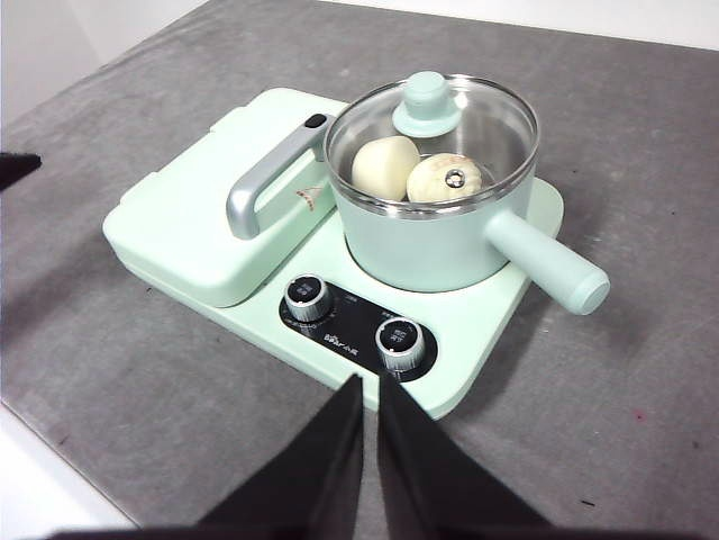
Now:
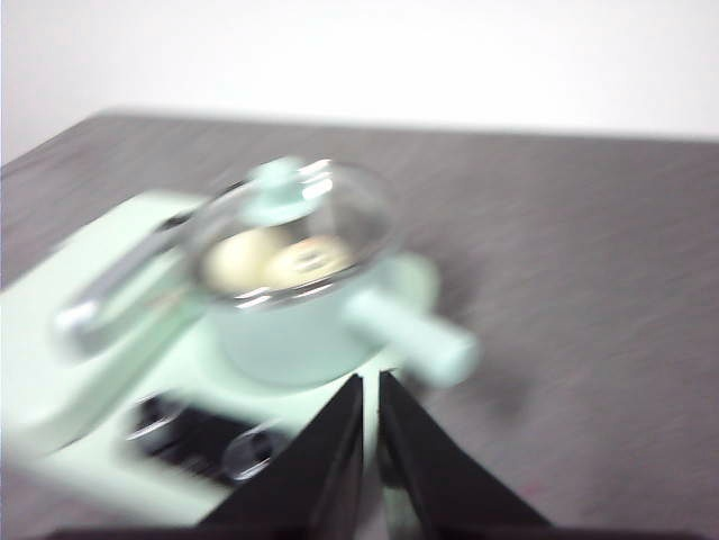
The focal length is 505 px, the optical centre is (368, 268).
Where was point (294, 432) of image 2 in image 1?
[416, 331]
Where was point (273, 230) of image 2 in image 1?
[415, 140]
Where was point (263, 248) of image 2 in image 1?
[404, 157]
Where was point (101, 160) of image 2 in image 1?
[234, 41]
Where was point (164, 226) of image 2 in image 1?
[308, 122]
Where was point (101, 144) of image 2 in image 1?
[234, 24]
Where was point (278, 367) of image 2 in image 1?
[406, 271]
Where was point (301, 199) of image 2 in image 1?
[447, 114]
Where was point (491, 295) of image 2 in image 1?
[619, 226]
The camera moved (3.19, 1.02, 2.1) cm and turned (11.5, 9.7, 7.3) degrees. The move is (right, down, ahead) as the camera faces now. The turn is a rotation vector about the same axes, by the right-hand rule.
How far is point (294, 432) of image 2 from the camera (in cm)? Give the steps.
In image 1: (416, 331)
Lens distortion: small
With the camera's turn undone = (416, 331) rotated by (-11.5, -9.7, -7.3) degrees = (345, 436)
Disparity in x = 345 - 294 = 51 px
Pixels from centre = 345 - 368 = -23 px
Depth = (focal length · move right - pixels from centre · move ahead) / disparity = (505 · 3.19 - (-23) · 2.1) / 51 = (1610.95 - (-48.3)) / 51 = 1659.25 / 51 = 32.5 cm
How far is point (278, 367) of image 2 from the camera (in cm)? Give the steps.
In image 1: (406, 271)
Lens distortion: small
With the camera's turn undone = (406, 271) rotated by (-11.5, -9.7, -7.3) degrees = (327, 374)
Disparity in x = 327 - 278 = 49 px
Pixels from centre = 327 - 368 = -41 px
Depth = (focal length · move right - pixels from centre · move ahead) / disparity = (505 · 3.19 - (-41) · 2.1) / 49 = (1610.95 - (-86.1)) / 49 = 1697.05 / 49 = 34.6 cm
